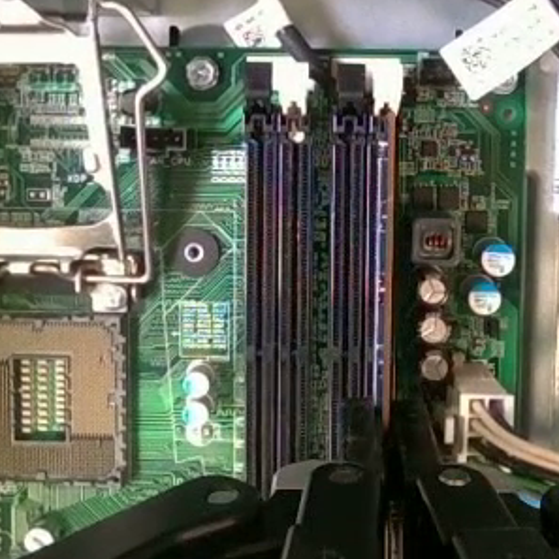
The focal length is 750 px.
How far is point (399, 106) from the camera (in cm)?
17.7
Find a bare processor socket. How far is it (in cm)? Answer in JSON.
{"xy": [40, 399], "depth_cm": 18.3}
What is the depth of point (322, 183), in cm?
17.6
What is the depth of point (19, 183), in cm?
18.1
